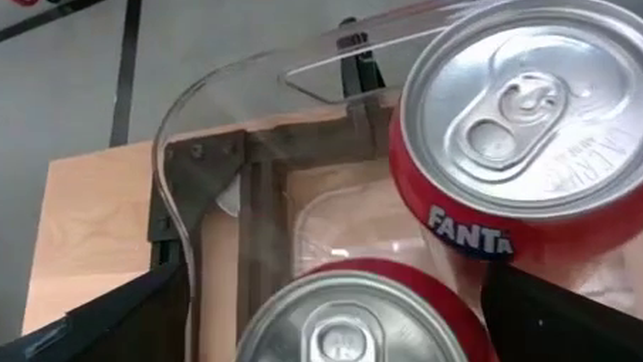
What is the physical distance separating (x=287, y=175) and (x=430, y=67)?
13.9 cm

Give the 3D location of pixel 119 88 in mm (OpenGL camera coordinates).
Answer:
(-683, 312, -1511)

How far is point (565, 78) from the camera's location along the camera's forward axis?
0.345 feet

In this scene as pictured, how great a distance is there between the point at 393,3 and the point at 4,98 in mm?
1526

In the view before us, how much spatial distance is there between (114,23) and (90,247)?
1603 mm

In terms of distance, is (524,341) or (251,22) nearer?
(524,341)

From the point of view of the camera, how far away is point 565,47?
10.7 cm

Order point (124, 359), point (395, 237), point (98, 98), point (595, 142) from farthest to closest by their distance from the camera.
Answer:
point (98, 98) → point (395, 237) → point (595, 142) → point (124, 359)

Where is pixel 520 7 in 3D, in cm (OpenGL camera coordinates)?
(4.6, 4.0, -11.4)

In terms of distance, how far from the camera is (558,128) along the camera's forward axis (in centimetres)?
10.2

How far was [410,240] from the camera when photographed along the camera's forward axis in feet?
0.720

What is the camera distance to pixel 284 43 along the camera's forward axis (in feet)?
4.381

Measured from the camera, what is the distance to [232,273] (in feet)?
0.747

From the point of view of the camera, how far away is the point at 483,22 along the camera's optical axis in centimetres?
11.6

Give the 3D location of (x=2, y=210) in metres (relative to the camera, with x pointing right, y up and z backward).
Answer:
(-1.133, -0.104, -1.518)

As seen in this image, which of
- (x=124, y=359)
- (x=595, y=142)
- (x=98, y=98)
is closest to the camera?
(x=124, y=359)

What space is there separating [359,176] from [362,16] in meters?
1.135

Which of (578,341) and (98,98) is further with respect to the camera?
(98,98)

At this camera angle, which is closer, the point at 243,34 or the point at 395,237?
the point at 395,237

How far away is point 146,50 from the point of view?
1528 millimetres

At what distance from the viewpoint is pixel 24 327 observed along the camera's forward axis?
0.286 meters

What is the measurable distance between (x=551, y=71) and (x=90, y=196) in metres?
0.290
